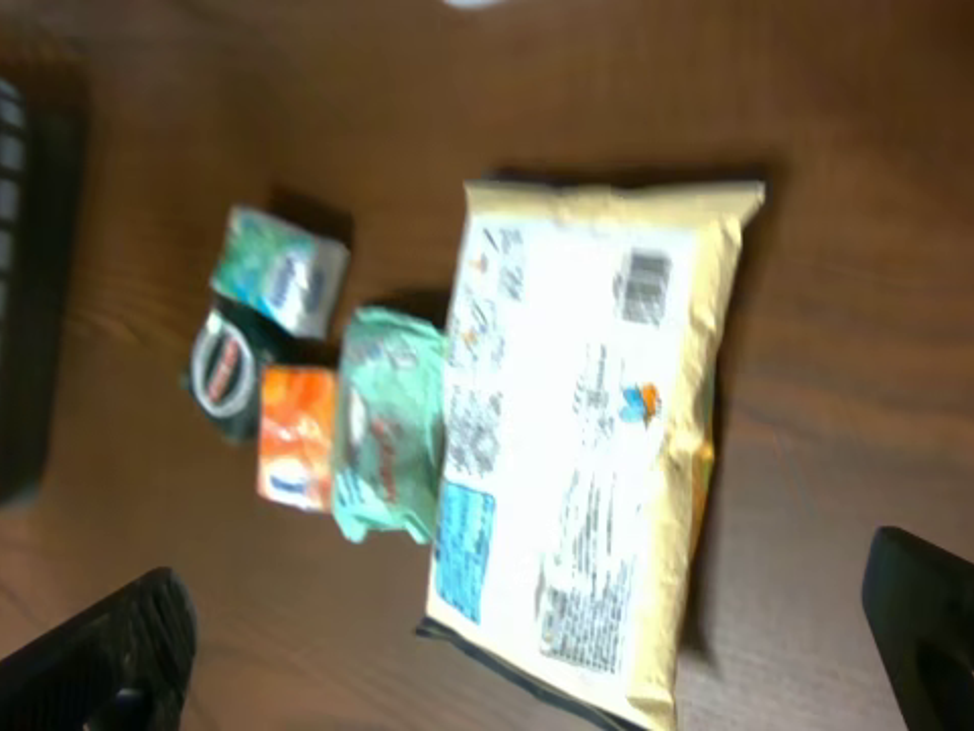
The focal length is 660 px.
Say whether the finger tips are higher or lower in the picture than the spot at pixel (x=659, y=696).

higher

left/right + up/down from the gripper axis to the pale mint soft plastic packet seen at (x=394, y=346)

left 0.054 m / down 0.049 m

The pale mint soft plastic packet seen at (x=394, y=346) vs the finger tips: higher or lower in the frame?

higher

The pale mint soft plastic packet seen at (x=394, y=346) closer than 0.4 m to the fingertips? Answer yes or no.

yes

